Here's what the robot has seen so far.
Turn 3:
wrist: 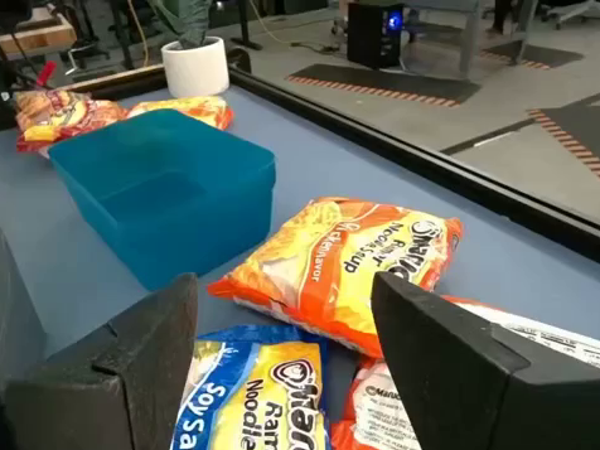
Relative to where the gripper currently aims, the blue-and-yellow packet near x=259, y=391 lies 1 cm to the left and 9 cm down.
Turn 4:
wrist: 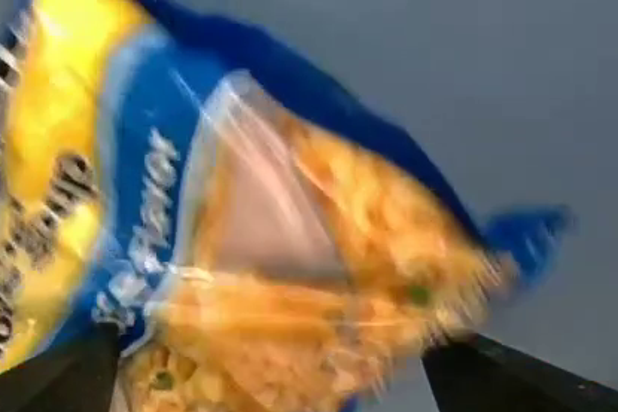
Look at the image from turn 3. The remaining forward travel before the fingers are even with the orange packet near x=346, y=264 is 12 cm.
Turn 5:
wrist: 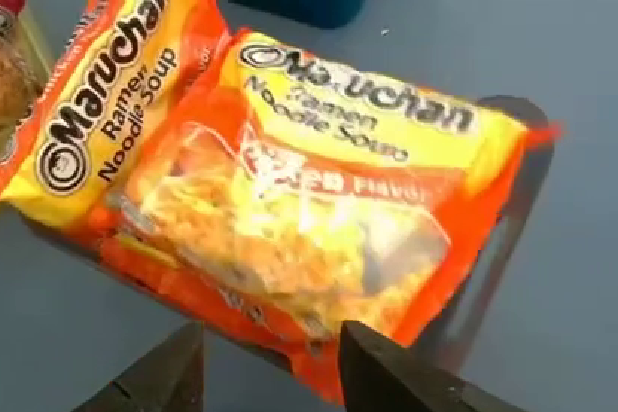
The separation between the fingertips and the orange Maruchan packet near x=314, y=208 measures 6 cm.
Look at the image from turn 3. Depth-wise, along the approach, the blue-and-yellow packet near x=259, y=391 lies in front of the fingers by 6 cm.
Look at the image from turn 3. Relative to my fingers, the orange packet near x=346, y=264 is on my right.
